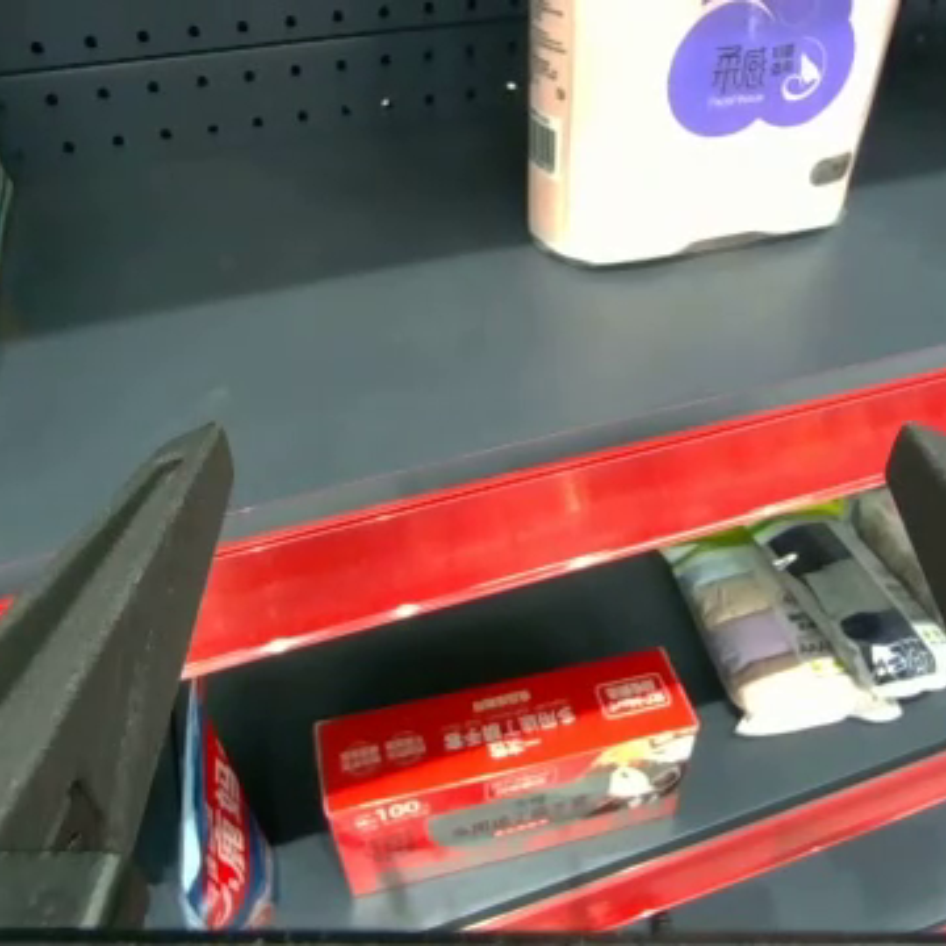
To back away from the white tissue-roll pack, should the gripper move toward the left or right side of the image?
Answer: Left
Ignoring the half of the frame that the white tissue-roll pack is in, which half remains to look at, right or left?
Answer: Left
